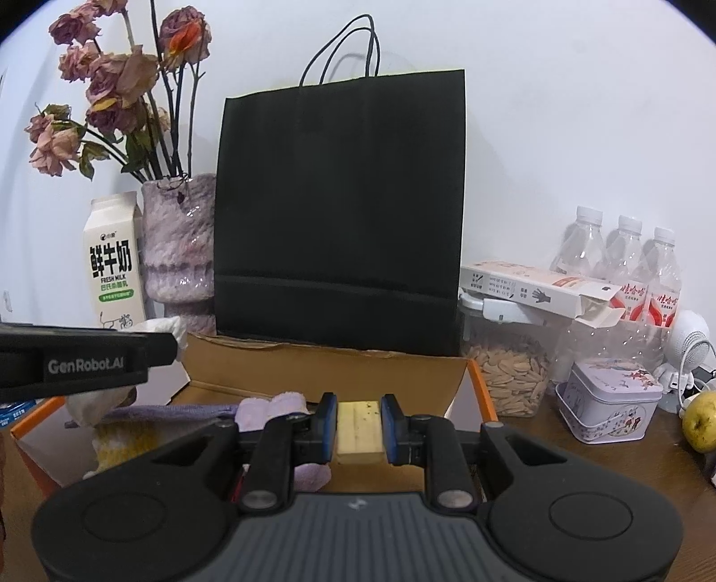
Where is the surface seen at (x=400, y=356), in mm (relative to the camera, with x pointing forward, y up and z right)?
(295, -30, 37)

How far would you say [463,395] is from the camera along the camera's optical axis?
274 mm

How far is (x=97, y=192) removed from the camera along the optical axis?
48.1 cm

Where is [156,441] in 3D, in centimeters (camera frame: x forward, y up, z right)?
(19.2, -8.4, -14.3)

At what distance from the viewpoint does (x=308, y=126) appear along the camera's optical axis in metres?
0.267

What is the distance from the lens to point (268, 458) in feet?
0.234

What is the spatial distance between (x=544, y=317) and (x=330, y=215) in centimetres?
21.2

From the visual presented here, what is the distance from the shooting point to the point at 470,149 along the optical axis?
0.333 metres

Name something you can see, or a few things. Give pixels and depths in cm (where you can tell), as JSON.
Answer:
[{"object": "yellow block", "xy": [359, 430], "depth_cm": 11.1}, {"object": "clear jar", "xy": [510, 372]}, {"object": "open cardboard box", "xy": [313, 365], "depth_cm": 31.2}]

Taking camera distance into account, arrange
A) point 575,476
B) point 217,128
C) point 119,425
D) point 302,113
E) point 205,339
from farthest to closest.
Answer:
1. point 217,128
2. point 205,339
3. point 302,113
4. point 119,425
5. point 575,476

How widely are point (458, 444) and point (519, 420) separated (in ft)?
0.908

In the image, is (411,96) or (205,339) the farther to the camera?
(205,339)

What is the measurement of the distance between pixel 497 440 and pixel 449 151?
229 millimetres

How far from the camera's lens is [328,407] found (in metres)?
0.115

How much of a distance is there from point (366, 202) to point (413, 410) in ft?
0.649

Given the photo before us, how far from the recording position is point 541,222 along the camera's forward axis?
0.339 metres

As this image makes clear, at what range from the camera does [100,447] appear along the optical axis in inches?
6.68

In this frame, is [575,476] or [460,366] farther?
[460,366]
